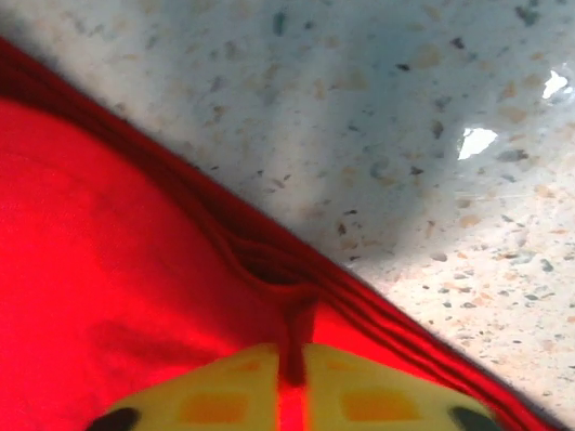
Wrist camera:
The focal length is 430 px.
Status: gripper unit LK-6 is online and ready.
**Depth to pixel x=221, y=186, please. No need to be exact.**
9 cm.

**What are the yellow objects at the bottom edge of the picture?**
They are the fingers of the gripper.

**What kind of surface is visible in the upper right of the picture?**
A pale, speckled, terrazzo-like surface

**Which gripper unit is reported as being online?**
The unit reported as being online is LK-6.

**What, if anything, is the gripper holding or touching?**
A fold of red fabric

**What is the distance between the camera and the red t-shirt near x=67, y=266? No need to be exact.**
11 cm.

